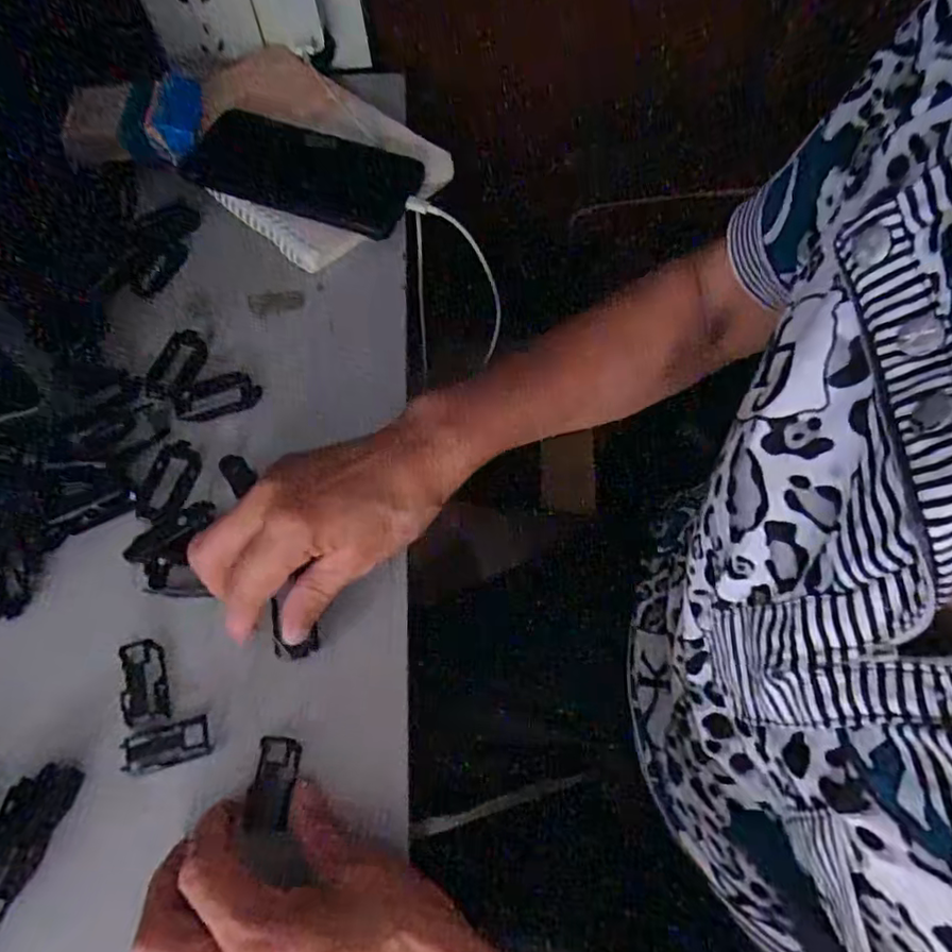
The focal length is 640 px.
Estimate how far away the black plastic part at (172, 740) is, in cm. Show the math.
Edges: (123, 756), (210, 734)
Actual span parallel to the image plane ≈ 4.3 cm
Apparent span = √((210 - 123)² + (756 - 734)²) = 90 px
Depth = focal length · actual span / apparent span = 640 · 4.3 / 90 = 30.6 cm
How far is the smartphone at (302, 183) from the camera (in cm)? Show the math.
Edges: (200, 142), (406, 203)
Actual span parallel to the image plane ≈ 15.5 cm
Apparent span = √((406 - 200)² + (203 - 142)²) = 215 px
Depth = focal length · actual span / apparent span = 640 · 15.5 / 215 = 46.1 cm
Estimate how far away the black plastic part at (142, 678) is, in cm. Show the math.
Edges: (138, 640), (147, 725)
Actual span parallel to the image plane ≈ 4.3 cm
Apparent span = √((147 - 138)² + (725 - 640)²) = 85 px
Depth = focal length · actual span / apparent span = 640 · 4.3 / 85 = 32.4 cm
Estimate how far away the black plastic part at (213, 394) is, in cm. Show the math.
Edges: (174, 408), (261, 386)
Actual span parallel to the image plane ≈ 5.5 cm
Apparent span = √((261 - 174)² + (408 - 386)²) = 90 px
Depth = focal length · actual span / apparent span = 640 · 5.5 / 90 = 39.1 cm
